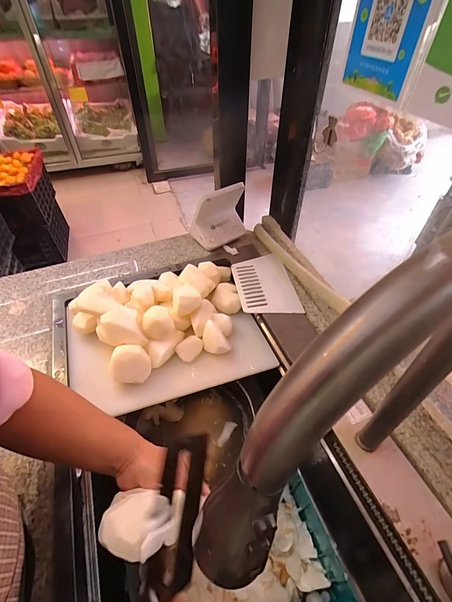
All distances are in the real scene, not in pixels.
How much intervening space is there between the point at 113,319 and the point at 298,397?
18.39 inches

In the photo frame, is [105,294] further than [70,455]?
Yes

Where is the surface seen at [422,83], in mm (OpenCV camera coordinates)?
(224, -248, 347)

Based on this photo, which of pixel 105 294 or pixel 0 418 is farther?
pixel 105 294

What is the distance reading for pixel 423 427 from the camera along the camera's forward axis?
0.438 meters

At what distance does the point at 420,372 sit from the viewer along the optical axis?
0.286 metres

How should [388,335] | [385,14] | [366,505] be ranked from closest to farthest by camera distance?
[388,335], [385,14], [366,505]

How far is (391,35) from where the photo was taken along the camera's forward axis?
35.5 cm

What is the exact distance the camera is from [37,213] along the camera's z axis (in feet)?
6.142

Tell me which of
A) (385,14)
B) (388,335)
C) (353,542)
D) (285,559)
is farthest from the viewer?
(353,542)

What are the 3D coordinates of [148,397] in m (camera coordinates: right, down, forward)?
(-0.136, 0.169, 0.531)

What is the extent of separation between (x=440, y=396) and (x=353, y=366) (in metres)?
0.452

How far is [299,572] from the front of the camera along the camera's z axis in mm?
505

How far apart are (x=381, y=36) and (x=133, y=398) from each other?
2.034ft

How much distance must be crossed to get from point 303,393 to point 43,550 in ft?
1.459

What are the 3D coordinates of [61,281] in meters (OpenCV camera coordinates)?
(-0.382, -0.045, 0.705)

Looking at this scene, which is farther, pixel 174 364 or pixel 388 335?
pixel 174 364

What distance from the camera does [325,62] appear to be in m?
0.483

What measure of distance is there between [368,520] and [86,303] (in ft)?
1.901

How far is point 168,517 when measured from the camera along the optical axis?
319mm

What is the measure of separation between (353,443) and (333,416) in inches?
15.31

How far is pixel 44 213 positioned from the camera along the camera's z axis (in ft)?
6.269

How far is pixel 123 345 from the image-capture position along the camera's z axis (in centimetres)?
53.0
